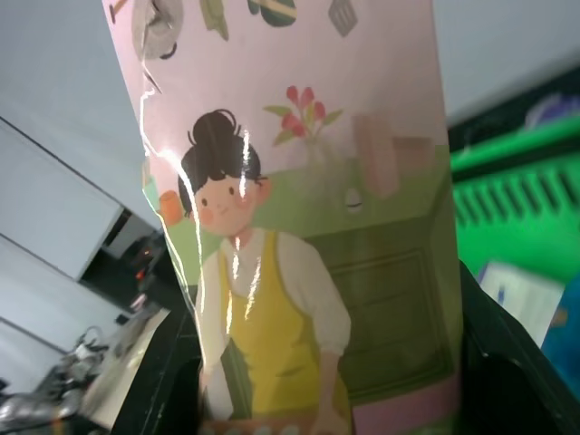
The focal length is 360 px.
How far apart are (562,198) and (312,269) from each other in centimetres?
21.1

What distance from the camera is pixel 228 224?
0.066 m

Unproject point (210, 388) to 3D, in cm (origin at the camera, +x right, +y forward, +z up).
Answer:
(-1.4, 6.3, -3.0)

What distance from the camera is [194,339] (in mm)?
70

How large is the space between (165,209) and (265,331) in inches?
1.17

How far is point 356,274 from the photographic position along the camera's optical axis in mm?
63

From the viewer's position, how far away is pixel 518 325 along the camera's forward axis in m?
0.064

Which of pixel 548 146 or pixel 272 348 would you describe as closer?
pixel 272 348

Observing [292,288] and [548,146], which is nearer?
[292,288]

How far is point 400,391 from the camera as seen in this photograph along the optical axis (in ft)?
0.198

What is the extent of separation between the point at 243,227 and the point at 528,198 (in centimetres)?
23.0

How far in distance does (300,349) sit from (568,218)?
0.214 m

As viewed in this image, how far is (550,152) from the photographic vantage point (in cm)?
20.9

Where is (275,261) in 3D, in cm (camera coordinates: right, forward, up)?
(-0.2, 6.5, -0.8)

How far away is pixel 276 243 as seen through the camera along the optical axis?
0.065 metres

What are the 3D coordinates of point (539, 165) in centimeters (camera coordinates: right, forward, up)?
(15.3, 21.6, 3.3)

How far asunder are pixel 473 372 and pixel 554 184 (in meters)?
0.201

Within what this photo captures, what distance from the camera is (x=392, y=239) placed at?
0.205ft

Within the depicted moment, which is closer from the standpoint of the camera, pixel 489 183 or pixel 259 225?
pixel 259 225

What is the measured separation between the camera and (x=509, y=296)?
0.226 metres
